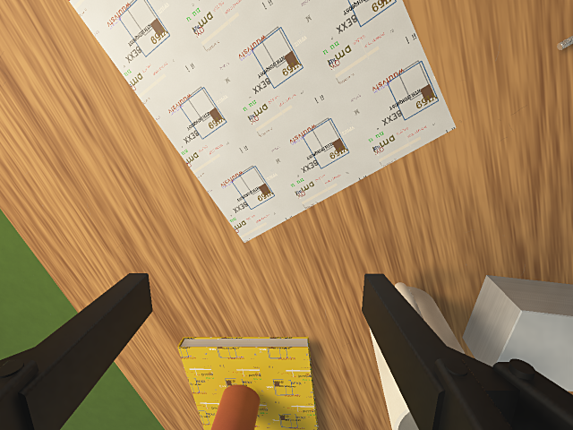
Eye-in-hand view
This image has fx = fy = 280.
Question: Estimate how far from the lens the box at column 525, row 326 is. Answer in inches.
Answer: It's 8.8 inches away.

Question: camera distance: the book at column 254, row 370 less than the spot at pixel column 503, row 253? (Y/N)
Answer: N

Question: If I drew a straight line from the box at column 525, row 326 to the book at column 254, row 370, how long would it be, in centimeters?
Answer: Straight line: 26.3 centimeters.

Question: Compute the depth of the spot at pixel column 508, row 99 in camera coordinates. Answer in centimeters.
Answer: Its depth is about 21.1 centimeters.

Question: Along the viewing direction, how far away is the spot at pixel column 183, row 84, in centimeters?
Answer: It's roughly 23.3 centimeters from the lens.

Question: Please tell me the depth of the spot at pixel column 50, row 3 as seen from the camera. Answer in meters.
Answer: About 0.221 meters from the camera.

